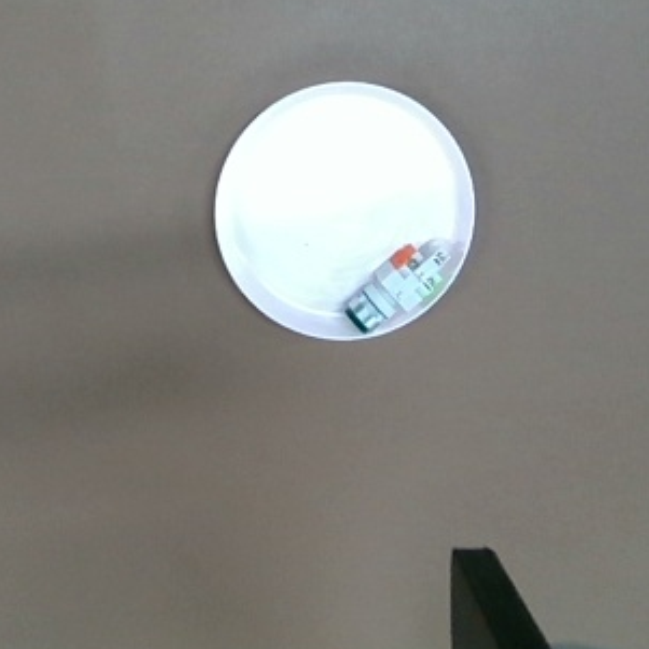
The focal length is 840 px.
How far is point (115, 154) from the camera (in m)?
0.604
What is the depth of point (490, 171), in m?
0.604
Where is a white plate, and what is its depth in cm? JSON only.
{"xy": [346, 173], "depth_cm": 60.0}
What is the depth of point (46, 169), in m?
0.607
